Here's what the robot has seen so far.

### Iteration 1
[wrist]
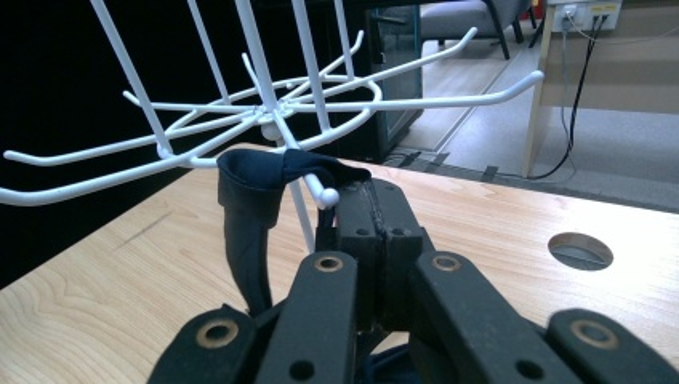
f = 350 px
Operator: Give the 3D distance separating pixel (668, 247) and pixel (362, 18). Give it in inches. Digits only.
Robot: 46.7
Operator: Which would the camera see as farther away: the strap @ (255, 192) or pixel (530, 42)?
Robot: pixel (530, 42)

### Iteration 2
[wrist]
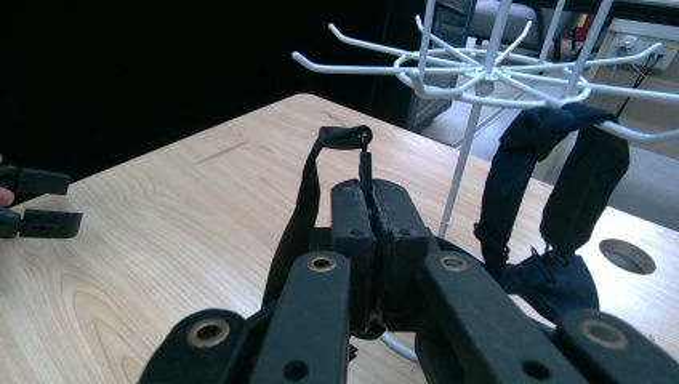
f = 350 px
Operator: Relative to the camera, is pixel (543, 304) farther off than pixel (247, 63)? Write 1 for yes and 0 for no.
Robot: 0
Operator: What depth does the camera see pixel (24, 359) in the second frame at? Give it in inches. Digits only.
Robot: 10.1
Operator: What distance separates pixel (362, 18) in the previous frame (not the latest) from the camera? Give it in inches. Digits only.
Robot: 49.5
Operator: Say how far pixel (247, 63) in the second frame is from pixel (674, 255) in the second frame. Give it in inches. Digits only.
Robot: 45.9
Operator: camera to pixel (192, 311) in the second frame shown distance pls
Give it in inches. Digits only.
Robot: 11.6
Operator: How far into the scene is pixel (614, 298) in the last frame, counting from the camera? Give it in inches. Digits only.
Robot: 12.6
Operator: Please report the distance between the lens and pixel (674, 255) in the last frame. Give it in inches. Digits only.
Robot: 14.5
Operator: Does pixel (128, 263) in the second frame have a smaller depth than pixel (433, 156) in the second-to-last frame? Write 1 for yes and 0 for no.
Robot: 1
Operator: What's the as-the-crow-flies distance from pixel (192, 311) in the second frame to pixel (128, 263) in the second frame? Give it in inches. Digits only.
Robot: 3.6
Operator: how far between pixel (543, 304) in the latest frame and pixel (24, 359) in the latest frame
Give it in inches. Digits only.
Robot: 14.1
